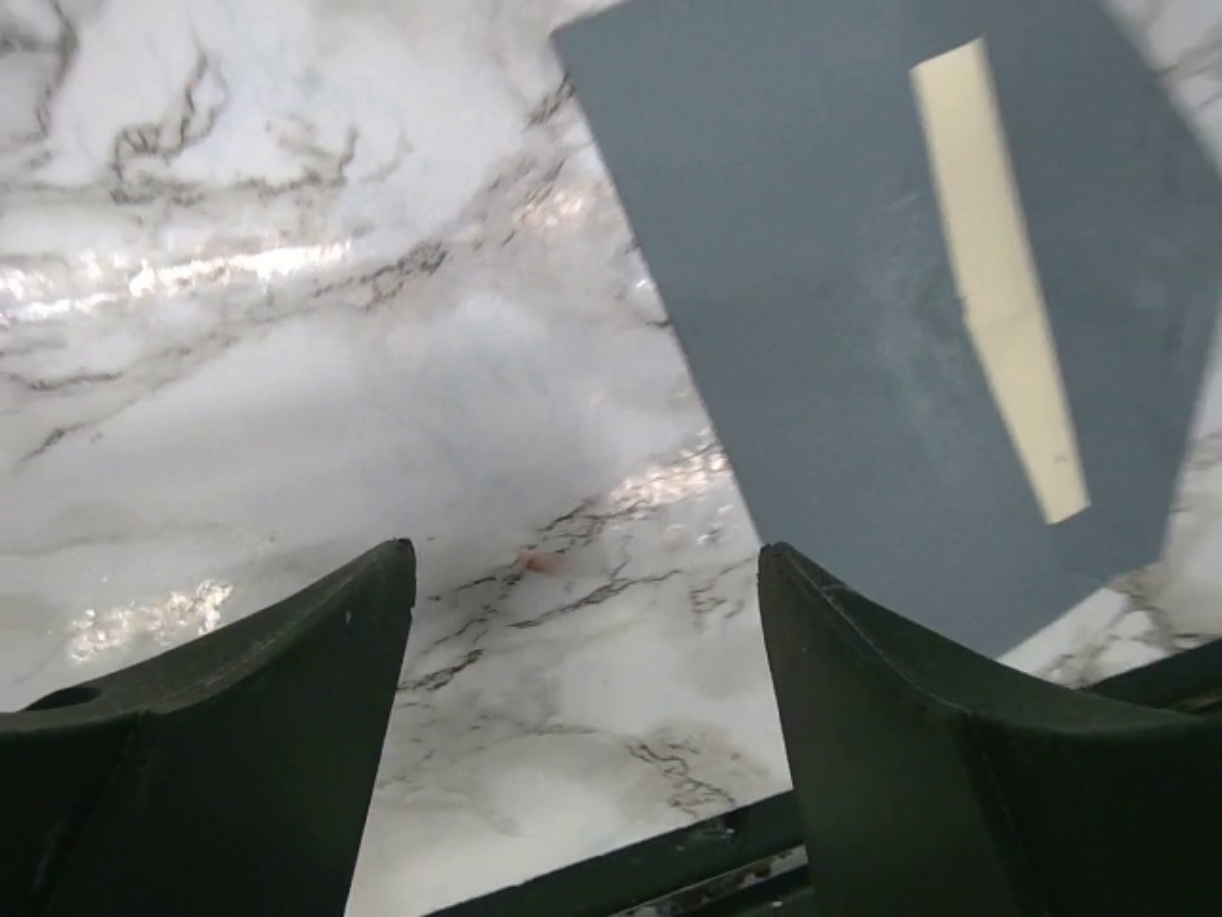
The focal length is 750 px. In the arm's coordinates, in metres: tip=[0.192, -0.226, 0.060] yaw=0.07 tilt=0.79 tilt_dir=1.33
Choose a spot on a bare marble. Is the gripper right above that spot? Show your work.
Bare marble: at (329, 300)
Spot straight below the gripper: (537, 517)
Offset right in the picture ≈ -0.048 m
Offset up in the picture ≈ 0.054 m
Picture right, in the arm's axes = (cos(yaw), sin(yaw)) = (cos(0.07), sin(0.07)) = (0.998, 0.070)
Picture up, in the arm's axes = (-sin(yaw), cos(yaw)) = (-0.070, 0.998)
Move = offset right · picture right + offset up · picture up = -0.048 · (0.998, 0.070) + 0.054 · (-0.070, 0.998) = (-0.052, 0.051) m
Target = tip + move = (0.192, -0.226) + (-0.052, 0.051) = (0.140, -0.175) m
Length of the move = √((-0.052)² + 0.051²) = 0.073 m
Lined up (within 0.02 m)? 0.073 ≥ 0.02, so no
